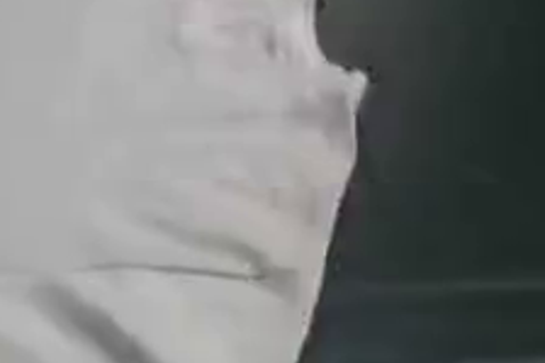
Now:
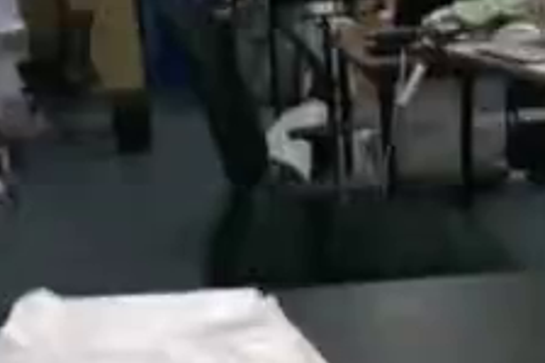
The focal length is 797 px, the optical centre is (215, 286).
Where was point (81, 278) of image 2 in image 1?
out of view
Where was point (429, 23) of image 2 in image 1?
out of view
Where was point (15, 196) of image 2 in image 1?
out of view
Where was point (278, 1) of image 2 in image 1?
out of view
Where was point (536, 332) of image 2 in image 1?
out of view
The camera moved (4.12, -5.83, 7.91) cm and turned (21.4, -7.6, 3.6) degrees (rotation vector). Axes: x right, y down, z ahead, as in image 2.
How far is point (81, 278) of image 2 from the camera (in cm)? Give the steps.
Same point in image 1: out of view, so can't triangulate
Estimated depth: about 326.2 cm
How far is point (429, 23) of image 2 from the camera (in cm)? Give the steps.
Same point in image 1: out of view, so can't triangulate
Estimated depth: about 238.7 cm
